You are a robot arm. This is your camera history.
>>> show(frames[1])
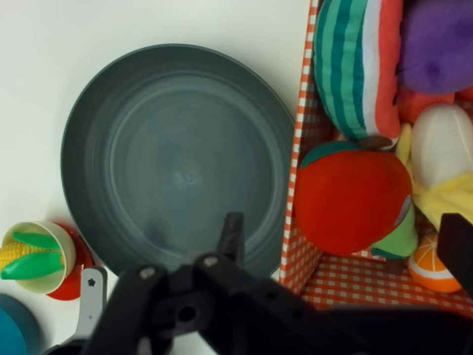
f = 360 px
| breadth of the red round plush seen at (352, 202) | 3.2 inches |
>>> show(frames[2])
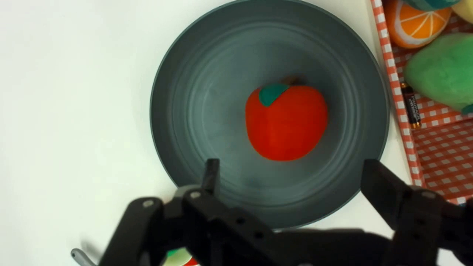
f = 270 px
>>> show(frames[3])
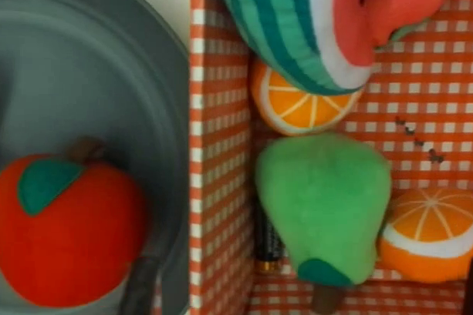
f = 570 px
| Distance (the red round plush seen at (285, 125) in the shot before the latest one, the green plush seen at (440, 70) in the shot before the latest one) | 5.4 inches |
